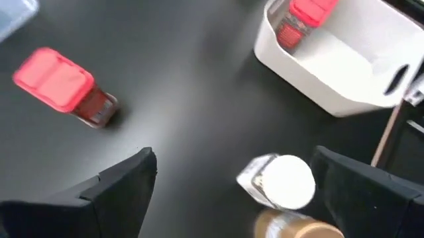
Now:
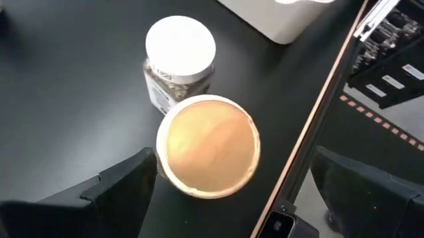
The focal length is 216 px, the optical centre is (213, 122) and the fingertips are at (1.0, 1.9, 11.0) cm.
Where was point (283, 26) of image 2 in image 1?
[343, 109]
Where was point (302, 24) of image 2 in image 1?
[358, 112]
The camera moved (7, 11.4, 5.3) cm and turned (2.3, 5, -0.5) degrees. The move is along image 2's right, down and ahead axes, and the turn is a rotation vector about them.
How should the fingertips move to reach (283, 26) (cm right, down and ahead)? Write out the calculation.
Match in image 1: (343, 109)
Lens distortion: small
Without the rotation = (343, 109) rotated by (-2.3, -5, 0.5) degrees = (318, 119)
Shift in y = 119 - 26 = 93 px
Pixels from centre = 119 - 122 = -3 px
Depth = (focal length * move down - pixels from centre * move ahead) / shift = (216 * 11.4 - (-3) * 5.3) / 93 = (2462.4 - (-15.9)) / 93 = 2478.3 / 93 = 26.6 cm
Right of the camera: about 8.7 cm
Down from the camera: about -12.1 cm
Offset = (right, down, depth) - fingertips = (8.7, -12.1, 26.6) - (1.0, 1.9, 11.0) = (7.7, -14.0, 15.6) cm
Between the fingers? no
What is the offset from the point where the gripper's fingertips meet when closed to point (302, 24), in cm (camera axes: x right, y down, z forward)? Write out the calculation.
Match in image 1: (358, 112)
Lens distortion: small
Without the rotation = (358, 112) rotated by (-2.3, -5, 0.5) degrees = (332, 122)
Shift in y = 122 - 24 = 98 px
Pixels from centre = 122 - 122 = 0 px
Depth = (focal length * move down - pixels from centre * move ahead) / shift = (216 * 11.4 - 0 * 5.3) / 98 = (2462.4 - 0) / 98 = 2462.4 / 98 = 25.1 cm
Right of the camera: about 10.4 cm
Down from the camera: about -11.6 cm
Offset = (right, down, depth) - fingertips = (10.4, -11.6, 25.1) - (1.0, 1.9, 11.0) = (9.4, -13.5, 14.1) cm
Between the fingers? no
